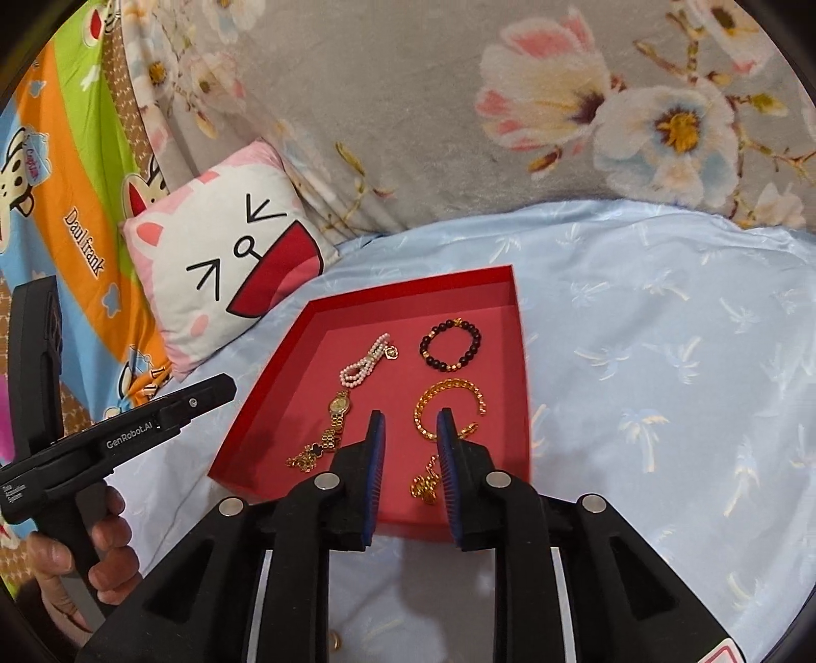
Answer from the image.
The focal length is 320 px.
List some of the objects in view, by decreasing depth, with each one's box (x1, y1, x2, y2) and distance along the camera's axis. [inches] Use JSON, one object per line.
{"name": "white pink cat pillow", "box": [122, 141, 339, 379], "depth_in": 16.5}
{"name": "pearl bracelet", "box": [339, 333, 398, 389], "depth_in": 12.2}
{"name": "red box", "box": [209, 267, 530, 541], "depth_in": 12.1}
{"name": "gold wristwatch", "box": [287, 389, 351, 473], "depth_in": 9.9}

